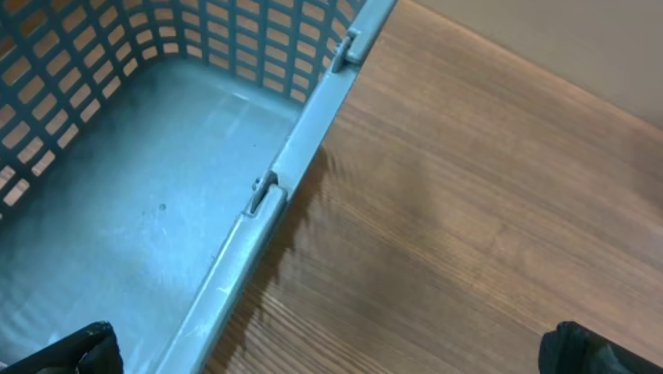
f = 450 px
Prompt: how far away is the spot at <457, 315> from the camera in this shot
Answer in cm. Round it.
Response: 48cm

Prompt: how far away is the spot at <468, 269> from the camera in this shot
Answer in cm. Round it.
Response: 50cm

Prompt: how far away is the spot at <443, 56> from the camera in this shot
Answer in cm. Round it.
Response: 66cm

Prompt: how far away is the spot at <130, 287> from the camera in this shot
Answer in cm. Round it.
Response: 44cm

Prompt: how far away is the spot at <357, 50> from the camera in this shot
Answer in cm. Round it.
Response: 24cm

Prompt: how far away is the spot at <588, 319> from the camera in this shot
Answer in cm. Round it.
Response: 49cm

